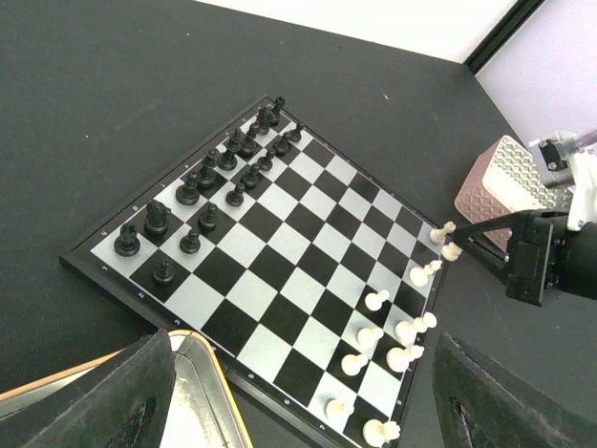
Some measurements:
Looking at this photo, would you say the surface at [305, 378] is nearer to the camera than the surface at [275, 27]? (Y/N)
Y
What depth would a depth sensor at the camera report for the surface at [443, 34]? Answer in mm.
752 mm
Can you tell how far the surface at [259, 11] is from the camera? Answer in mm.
591 mm
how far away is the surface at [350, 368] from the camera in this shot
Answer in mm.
292 mm
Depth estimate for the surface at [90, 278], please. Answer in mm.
257 mm
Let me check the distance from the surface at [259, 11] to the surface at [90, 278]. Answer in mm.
507 mm
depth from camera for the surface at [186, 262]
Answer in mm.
288 mm
